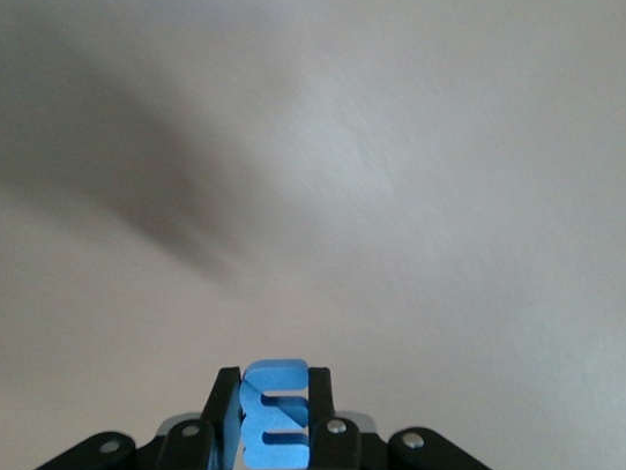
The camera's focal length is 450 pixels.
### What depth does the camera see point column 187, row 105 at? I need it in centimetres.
23.0 cm.

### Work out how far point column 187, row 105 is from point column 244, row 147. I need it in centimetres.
3.6 cm.

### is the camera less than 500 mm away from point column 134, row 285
Yes.

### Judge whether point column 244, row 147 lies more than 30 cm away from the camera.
No.

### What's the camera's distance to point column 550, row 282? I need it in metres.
0.298 m.

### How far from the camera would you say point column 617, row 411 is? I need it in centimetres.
34.7 cm.

